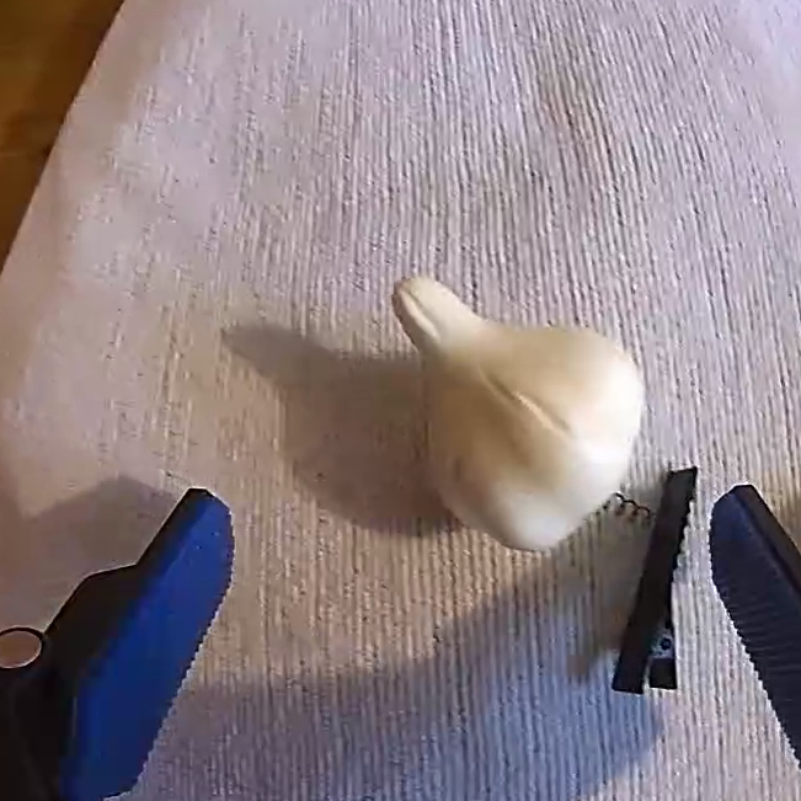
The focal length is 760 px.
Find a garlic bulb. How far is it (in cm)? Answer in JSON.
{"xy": [532, 425], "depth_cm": 9.5}
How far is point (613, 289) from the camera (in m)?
0.144
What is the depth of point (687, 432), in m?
0.132
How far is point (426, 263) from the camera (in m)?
0.149
